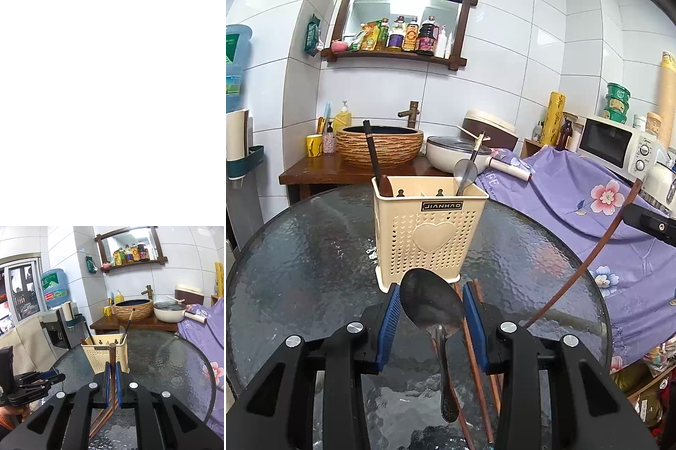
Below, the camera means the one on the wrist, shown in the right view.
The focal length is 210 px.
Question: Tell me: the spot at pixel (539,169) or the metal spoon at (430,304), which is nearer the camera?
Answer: The metal spoon at (430,304)

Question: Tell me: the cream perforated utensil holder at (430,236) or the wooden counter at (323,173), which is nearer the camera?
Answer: The cream perforated utensil holder

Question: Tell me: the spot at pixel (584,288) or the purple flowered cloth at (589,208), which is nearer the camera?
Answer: The spot at pixel (584,288)

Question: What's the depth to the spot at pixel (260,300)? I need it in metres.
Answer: About 0.206 m

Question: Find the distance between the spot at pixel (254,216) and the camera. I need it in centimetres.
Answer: About 62.7 cm

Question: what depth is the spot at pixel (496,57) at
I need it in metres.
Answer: About 0.960 m

